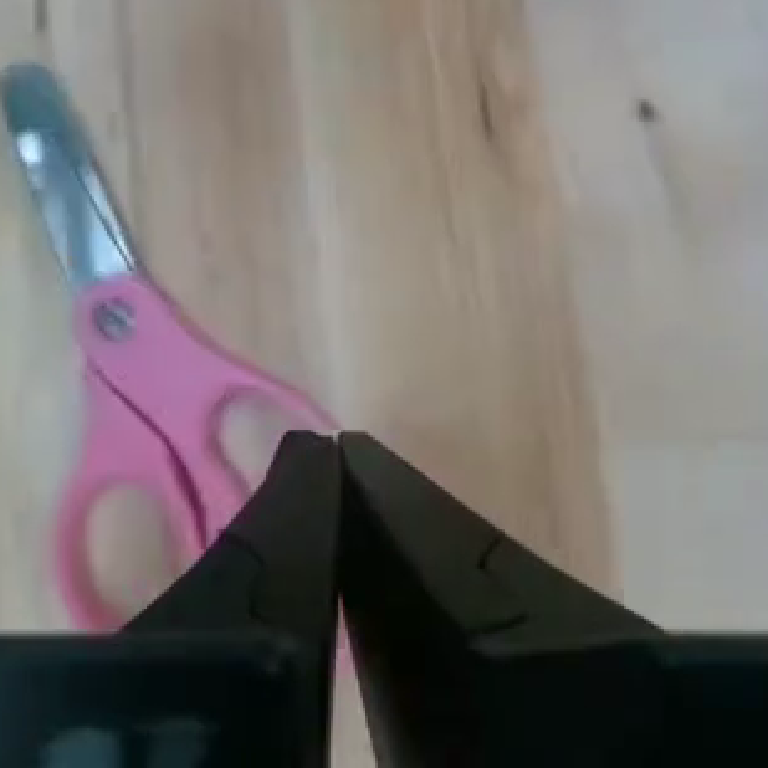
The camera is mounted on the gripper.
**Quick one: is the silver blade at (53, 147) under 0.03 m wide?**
yes

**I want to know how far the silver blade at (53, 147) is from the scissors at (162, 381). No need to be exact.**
0.05 m

